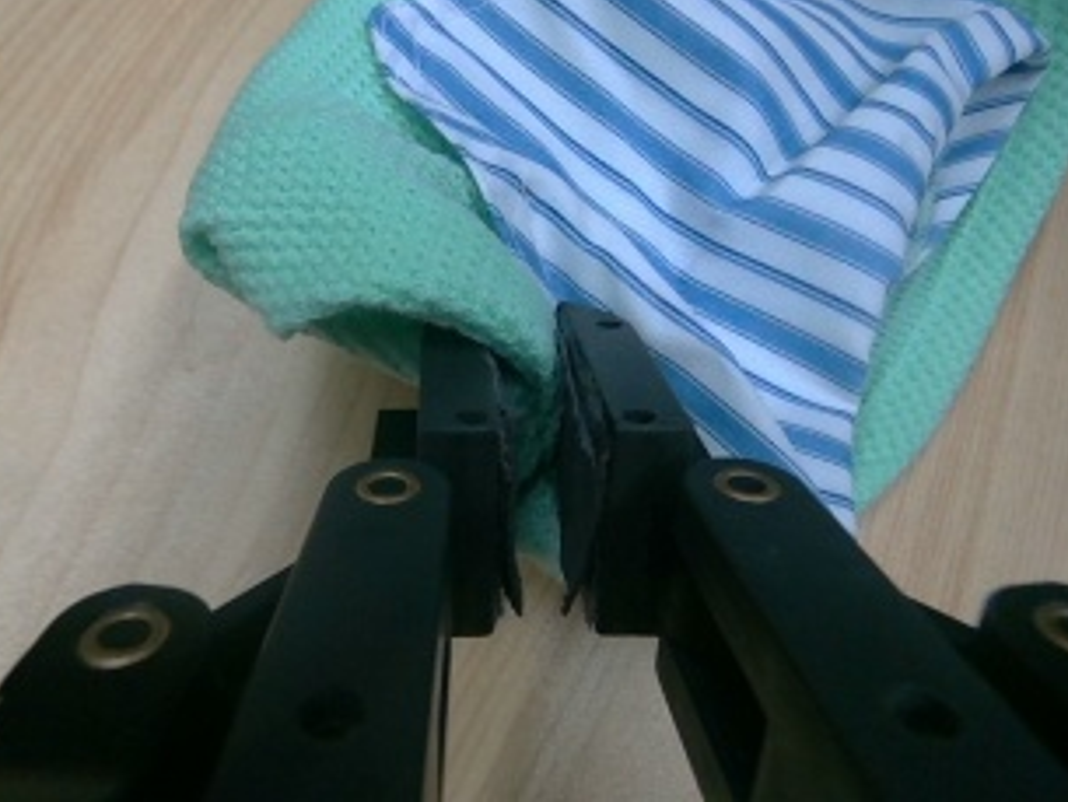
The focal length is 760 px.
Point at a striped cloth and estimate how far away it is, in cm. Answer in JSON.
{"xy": [726, 124], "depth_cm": 12.4}
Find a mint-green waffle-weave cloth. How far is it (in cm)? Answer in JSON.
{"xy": [334, 222], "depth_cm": 9.3}
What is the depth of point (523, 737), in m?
0.12
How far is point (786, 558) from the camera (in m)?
0.06
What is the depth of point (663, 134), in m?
0.12
